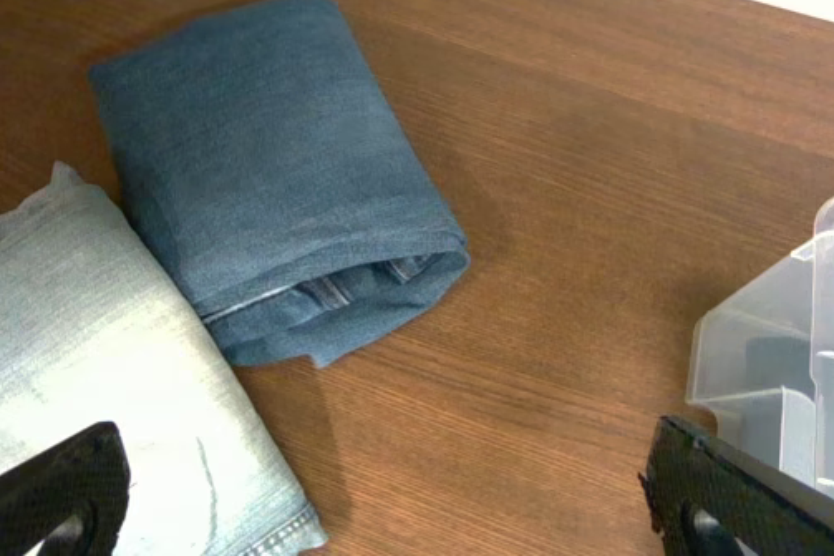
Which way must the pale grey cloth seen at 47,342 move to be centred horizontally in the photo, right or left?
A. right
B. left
A
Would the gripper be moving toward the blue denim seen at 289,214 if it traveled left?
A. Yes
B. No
A
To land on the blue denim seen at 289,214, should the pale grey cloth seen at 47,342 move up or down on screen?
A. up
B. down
A
